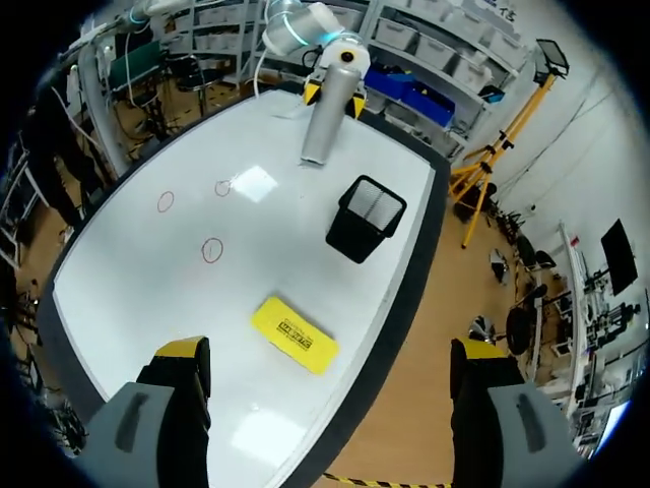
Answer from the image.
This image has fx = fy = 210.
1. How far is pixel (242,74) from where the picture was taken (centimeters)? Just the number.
169.6
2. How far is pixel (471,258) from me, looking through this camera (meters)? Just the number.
1.530
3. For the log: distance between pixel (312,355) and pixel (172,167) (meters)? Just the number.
0.446
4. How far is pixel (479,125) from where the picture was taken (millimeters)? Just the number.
1368
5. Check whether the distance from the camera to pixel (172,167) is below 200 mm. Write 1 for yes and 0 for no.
0
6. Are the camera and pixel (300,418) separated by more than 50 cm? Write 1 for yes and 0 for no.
0
